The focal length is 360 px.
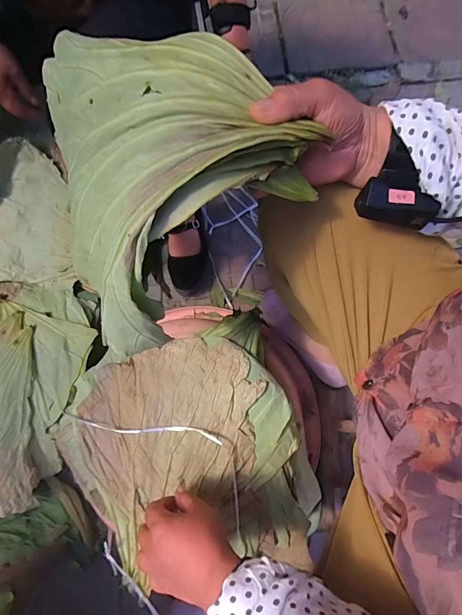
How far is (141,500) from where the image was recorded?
51.0cm

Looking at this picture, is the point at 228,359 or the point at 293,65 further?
the point at 293,65

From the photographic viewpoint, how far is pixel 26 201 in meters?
0.800

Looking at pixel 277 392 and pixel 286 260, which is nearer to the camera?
pixel 286 260

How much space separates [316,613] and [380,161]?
0.397 meters

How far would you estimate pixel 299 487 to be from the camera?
0.554 meters

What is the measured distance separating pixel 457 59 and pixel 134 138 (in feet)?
3.945

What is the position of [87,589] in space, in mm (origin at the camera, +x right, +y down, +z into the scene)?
(-262, 516, 660)

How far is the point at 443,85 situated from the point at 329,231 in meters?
0.990

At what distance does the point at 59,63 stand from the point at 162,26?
0.284 meters

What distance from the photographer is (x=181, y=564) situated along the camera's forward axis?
0.373 m

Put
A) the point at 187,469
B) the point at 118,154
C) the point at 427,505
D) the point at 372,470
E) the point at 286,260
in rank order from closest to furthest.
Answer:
1. the point at 427,505
2. the point at 118,154
3. the point at 372,470
4. the point at 286,260
5. the point at 187,469

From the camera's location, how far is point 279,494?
522mm

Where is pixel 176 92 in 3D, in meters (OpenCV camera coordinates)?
(-0.043, -0.171, 0.287)

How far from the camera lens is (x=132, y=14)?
0.554 m

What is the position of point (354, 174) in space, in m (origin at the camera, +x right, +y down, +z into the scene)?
(0.122, -0.132, 0.357)

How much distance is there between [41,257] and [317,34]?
96.8 centimetres

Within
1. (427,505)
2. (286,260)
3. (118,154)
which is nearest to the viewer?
(427,505)

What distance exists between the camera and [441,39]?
1.045m

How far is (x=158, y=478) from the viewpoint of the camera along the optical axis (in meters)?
0.514

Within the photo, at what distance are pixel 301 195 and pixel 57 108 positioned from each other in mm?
288

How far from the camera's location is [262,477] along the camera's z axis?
20.58 inches

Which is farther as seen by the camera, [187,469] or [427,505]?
[187,469]
